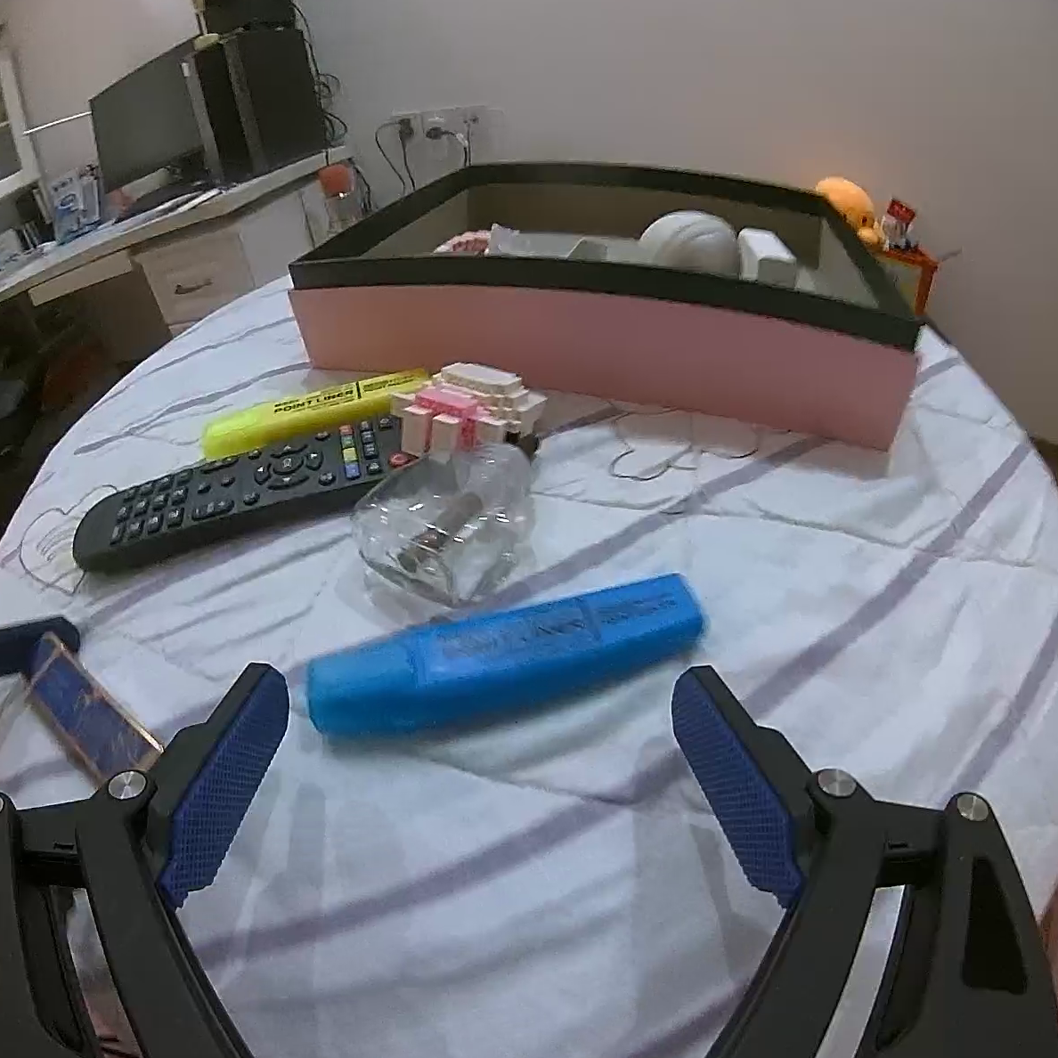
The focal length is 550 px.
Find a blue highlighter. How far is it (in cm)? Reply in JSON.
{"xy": [506, 652], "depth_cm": 12.9}
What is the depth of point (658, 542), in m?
0.162
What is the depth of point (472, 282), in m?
0.208
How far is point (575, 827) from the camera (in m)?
0.107
